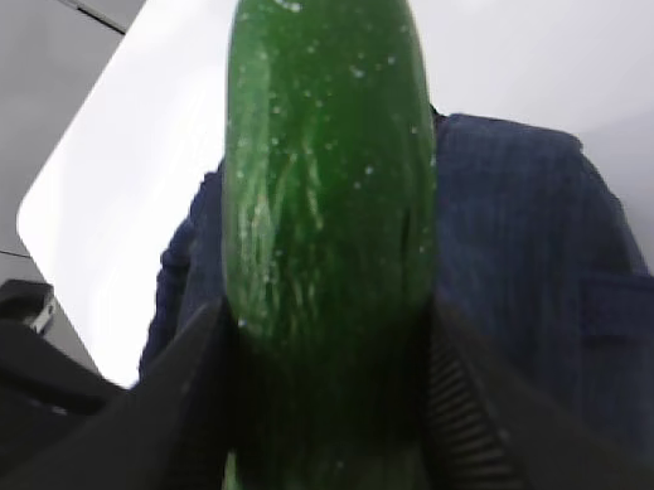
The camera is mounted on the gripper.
| estimated 3D distance, the point at 153,373 to the point at 333,304 | 31 mm |
| estimated 3D distance, the point at 126,43 to the point at 508,421 | 628 mm |
| estimated 3D distance, the point at 519,121 to the point at 189,47 | 327 mm |
| larger camera distance the point at 508,421 or the point at 189,47 | The point at 189,47 |
| the point at 153,373 depth from viewpoint | 91 mm |
| the point at 333,304 compared to the point at 126,43, nearer | The point at 333,304 |
| the point at 519,121 camera range | 364 mm |
| the point at 319,302 distance from lens | 104 mm |
